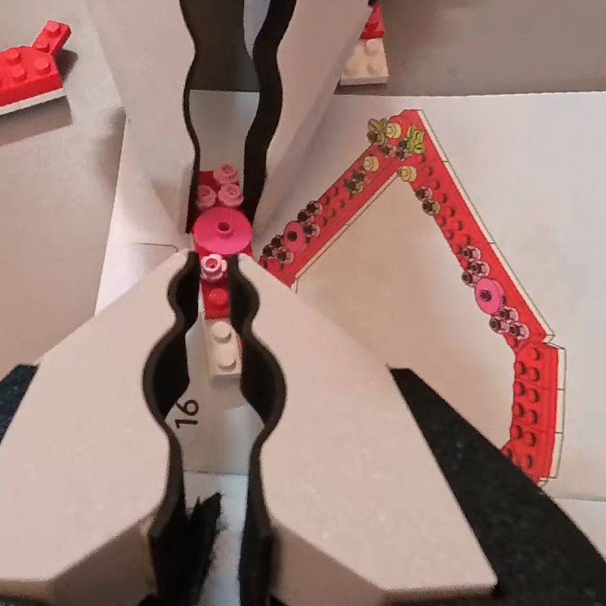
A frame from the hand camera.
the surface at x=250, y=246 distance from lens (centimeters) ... 17.2
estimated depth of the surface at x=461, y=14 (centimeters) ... 21.6
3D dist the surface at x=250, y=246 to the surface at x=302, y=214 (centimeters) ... 2.0
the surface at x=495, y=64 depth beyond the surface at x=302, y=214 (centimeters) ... 3.0
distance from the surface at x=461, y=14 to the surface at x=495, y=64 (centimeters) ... 2.4
